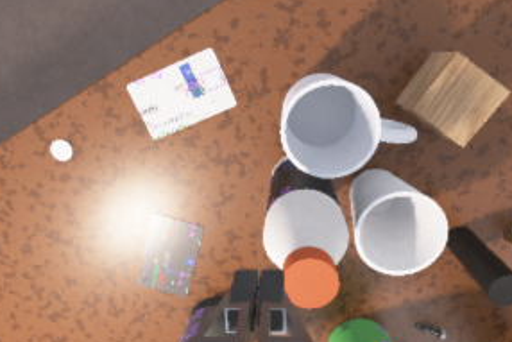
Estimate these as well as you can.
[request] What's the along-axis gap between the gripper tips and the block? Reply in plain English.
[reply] Approx. 15.7 cm.
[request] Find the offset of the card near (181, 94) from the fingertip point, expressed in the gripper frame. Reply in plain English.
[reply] That's 8.2 cm left, 4.4 cm up and 21.1 cm forward.
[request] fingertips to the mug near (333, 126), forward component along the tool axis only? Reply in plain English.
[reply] Roughly 20.4 cm ahead of the tips.
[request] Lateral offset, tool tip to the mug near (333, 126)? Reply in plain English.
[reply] That's 5.5 cm right.
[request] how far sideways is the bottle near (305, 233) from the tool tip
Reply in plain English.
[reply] 2.2 cm right or so.
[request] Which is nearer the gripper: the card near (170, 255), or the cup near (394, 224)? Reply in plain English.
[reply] The cup sits closer.
